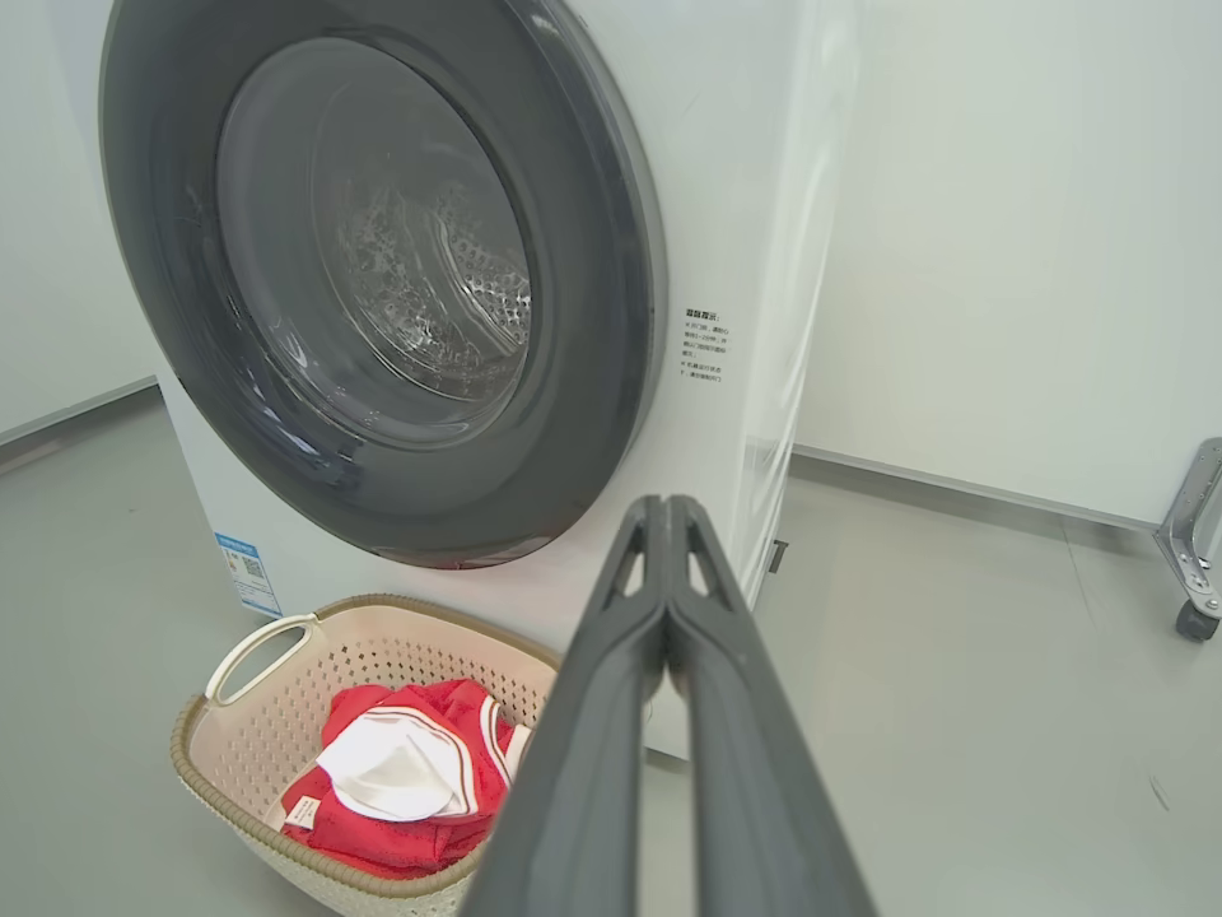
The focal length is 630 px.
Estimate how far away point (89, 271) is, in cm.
102.2
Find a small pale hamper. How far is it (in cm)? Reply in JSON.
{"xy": [393, 641], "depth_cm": 60.4}
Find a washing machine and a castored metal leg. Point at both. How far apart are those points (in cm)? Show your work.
Washing machine: pixel (472, 201), depth ~ 40.8 cm
Castored metal leg: pixel (1203, 613), depth ~ 79.1 cm
Offset in the image plane ~ 90.1 cm
Depth offset = 79.1 - 40.8 = 38.3 cm
Straight-line distance = sqrt(offset in the image plane**2 + depth offset**2) = sqrt(90.1**2 + 38.3**2) = 97.9 cm
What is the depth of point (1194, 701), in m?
0.728
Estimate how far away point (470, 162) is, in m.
0.392
